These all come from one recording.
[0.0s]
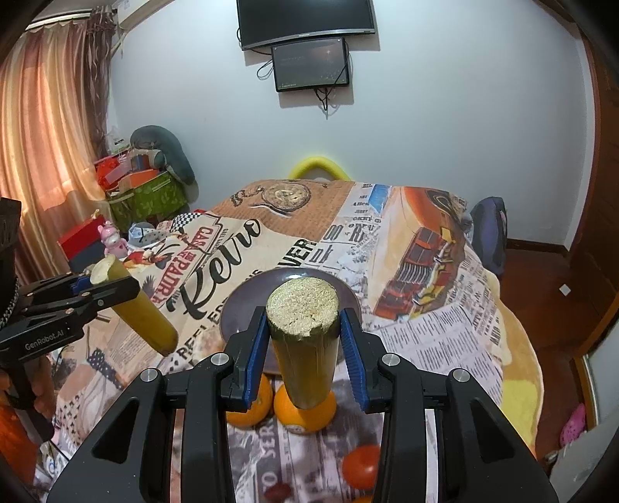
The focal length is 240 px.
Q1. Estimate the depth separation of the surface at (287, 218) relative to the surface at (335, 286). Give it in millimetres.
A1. about 205 mm

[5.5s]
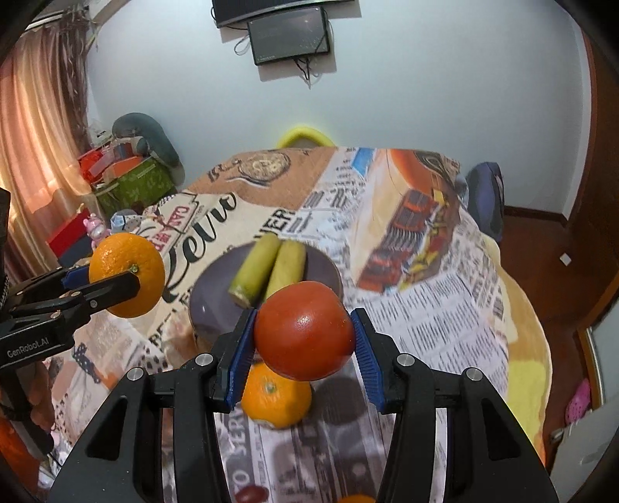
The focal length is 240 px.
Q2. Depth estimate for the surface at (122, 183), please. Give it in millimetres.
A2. about 1096 mm

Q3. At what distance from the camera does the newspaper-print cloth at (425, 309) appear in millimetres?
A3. about 246 mm

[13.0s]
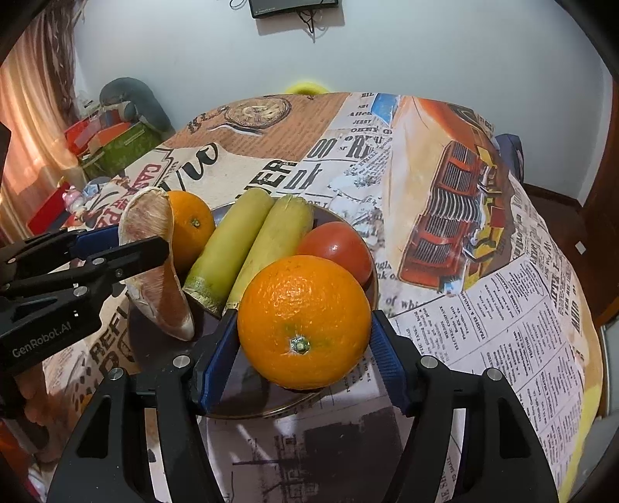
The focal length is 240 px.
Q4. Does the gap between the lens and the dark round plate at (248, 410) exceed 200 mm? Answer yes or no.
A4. no

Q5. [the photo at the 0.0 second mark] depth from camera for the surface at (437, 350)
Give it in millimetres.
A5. about 253 mm

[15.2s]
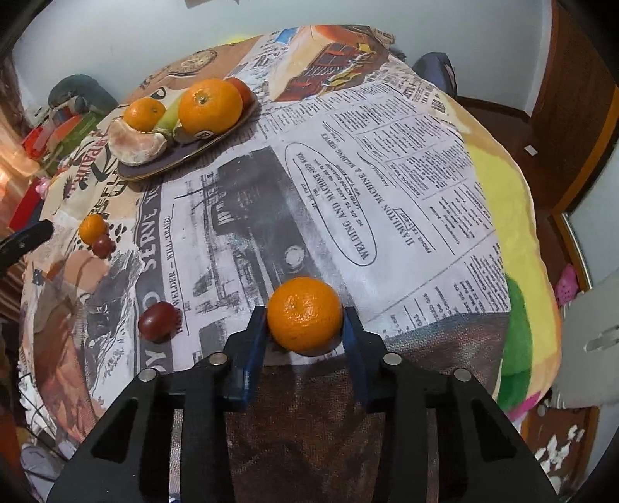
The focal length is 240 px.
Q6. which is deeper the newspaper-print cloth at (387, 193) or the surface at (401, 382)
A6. the newspaper-print cloth at (387, 193)

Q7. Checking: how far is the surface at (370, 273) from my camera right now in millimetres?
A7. about 129 mm

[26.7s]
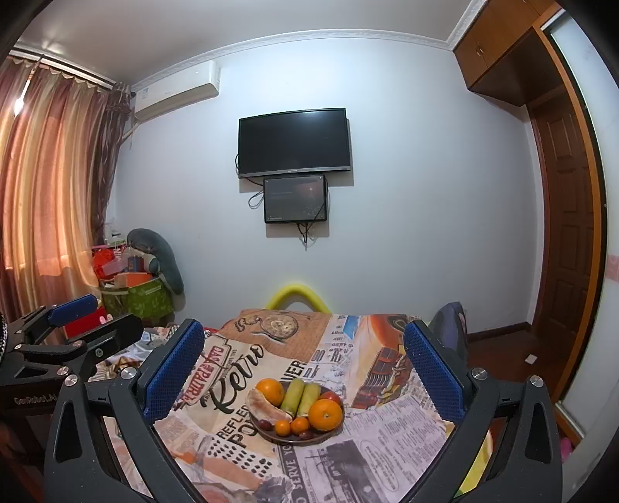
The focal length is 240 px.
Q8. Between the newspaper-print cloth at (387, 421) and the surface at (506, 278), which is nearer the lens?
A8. the newspaper-print cloth at (387, 421)

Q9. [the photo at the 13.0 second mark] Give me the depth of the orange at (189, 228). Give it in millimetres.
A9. about 163 mm

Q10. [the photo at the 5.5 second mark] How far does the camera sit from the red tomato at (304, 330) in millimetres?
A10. about 91 mm

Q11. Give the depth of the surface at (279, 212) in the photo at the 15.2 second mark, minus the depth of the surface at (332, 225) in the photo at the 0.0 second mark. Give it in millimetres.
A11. -371 mm

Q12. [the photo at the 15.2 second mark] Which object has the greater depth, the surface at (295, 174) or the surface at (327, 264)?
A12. the surface at (295, 174)

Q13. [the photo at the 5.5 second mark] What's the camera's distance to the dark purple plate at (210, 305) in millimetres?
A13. about 288 mm

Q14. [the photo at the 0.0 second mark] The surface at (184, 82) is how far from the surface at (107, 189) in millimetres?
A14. about 893 mm

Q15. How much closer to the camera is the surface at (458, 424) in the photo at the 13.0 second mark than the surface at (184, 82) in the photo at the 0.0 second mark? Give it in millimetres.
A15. 1028 mm

